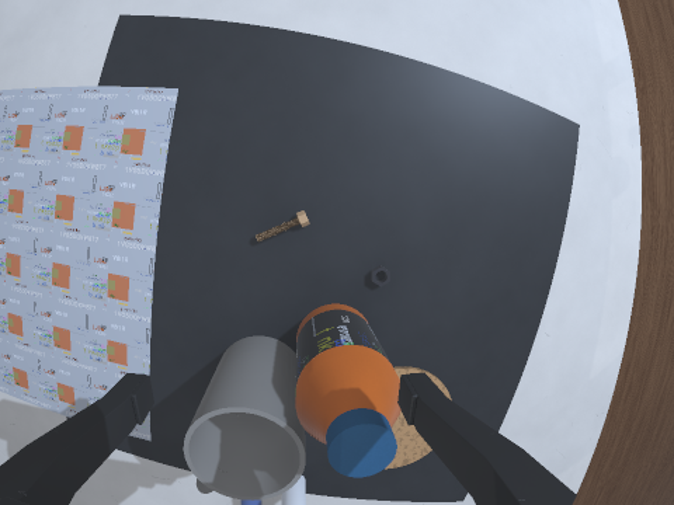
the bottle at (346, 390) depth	0.169 metres.
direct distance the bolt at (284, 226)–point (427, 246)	0.107 metres.
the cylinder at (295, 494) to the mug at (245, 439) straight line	0.081 metres.
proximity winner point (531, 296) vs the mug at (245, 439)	The mug at (245, 439).
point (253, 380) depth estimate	0.205 metres.
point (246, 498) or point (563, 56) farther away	Point (563, 56).
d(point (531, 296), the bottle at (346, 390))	0.209 metres.
